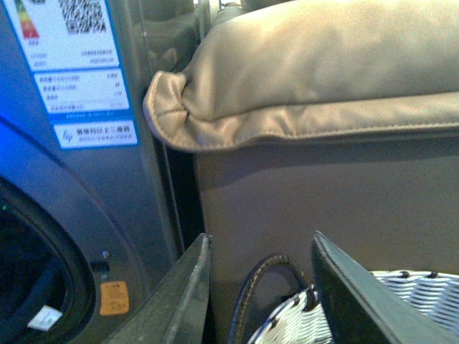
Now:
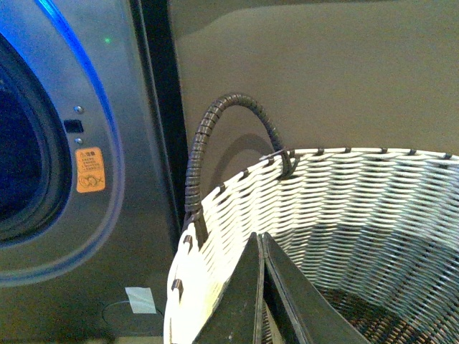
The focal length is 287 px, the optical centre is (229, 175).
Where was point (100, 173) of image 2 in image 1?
[124, 299]
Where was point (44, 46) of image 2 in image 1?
[75, 209]
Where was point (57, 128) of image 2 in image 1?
[84, 268]
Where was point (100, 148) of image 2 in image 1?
[125, 281]
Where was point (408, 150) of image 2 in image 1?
[427, 270]
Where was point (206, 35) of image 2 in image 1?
[232, 188]
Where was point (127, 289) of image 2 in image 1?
out of view
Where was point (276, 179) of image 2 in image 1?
[300, 311]
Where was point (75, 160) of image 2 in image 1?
[100, 290]
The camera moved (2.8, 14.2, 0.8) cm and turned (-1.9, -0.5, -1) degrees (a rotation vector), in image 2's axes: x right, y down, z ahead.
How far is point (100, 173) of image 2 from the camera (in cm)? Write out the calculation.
In image 1: (124, 299)
Lens distortion: small
Corrected for the turn = (124, 299) rotated by (1.9, 0.5, 1) degrees = (126, 286)
Parallax in y = 286 - 173 = 113 px
Pixels from centre = 286 - 175 = 111 px
Depth = (focal length * move down - pixels from centre * move ahead) / parallax = (287 * 14.2 - 111 * 0.8) / 113 = (4075.4 - 88.8) / 113 = 3986.6 / 113 = 35.3 cm
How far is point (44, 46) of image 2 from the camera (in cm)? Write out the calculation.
In image 1: (75, 209)
Lens distortion: small
Corrected for the turn = (75, 209) rotated by (1.9, 0.5, 1) degrees = (78, 197)
Parallax in y = 197 - 46 = 151 px
Pixels from centre = 197 - 175 = 22 px
Depth = (focal length * move down - pixels from centre * move ahead) / parallax = (287 * 14.2 - 22 * 0.8) / 151 = (4075.4 - 17.6) / 151 = 4057.8 / 151 = 26.9 cm
